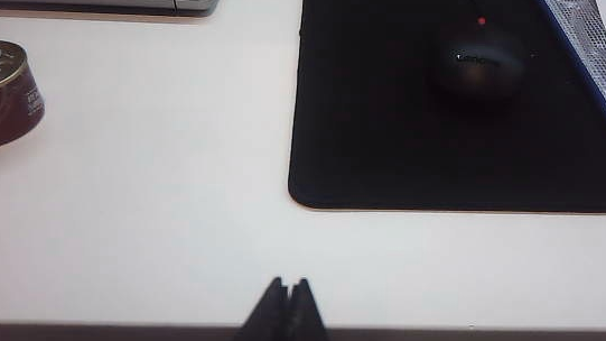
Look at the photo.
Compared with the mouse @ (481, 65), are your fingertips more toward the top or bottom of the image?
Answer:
bottom
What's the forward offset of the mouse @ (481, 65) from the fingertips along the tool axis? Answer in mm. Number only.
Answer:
221
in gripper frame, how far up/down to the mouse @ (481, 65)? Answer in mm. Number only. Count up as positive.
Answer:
-64
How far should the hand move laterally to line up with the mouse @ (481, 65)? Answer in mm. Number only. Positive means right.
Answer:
+92
